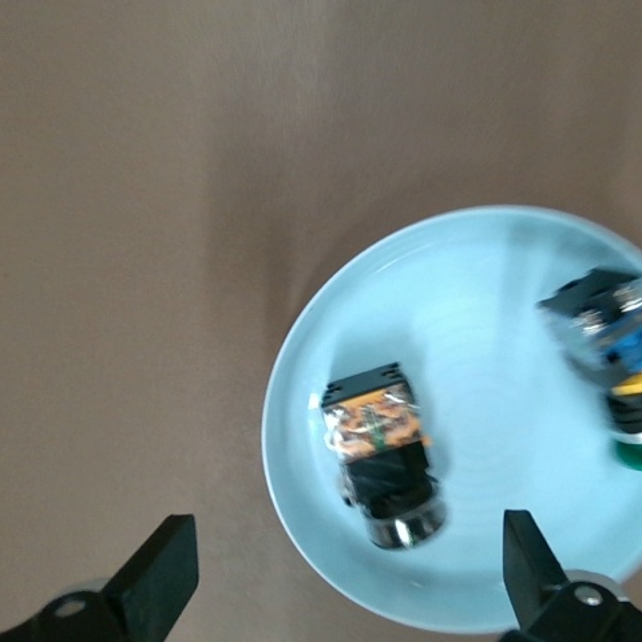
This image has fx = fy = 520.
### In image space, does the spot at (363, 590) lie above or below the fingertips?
below

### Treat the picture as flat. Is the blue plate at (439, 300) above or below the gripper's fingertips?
above

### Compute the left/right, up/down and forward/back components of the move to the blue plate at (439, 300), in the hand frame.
3.2 cm to the right, 6.8 cm up, 5.6 cm forward

